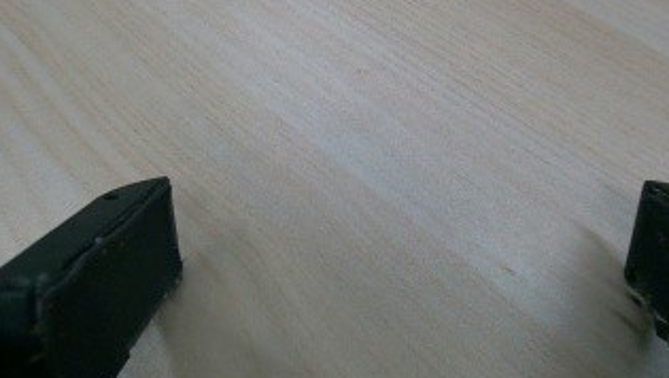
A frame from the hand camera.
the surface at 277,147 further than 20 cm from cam no
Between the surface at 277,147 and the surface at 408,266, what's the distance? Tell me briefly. 4.4 cm or so.
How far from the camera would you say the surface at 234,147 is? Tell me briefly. I'd say 11.9 cm.
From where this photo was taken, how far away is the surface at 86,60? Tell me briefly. Depth: 13.2 cm.
